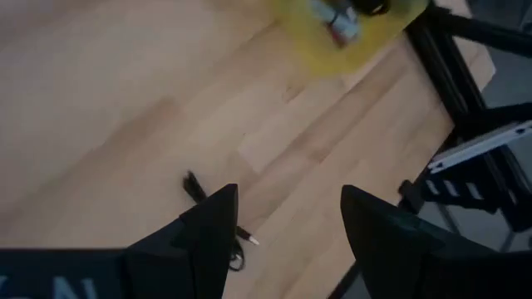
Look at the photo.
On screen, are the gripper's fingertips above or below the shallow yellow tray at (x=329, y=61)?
below
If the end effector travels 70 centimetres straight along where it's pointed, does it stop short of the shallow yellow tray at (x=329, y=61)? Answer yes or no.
no
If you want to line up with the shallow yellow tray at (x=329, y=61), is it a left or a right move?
right
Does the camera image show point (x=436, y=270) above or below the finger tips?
below
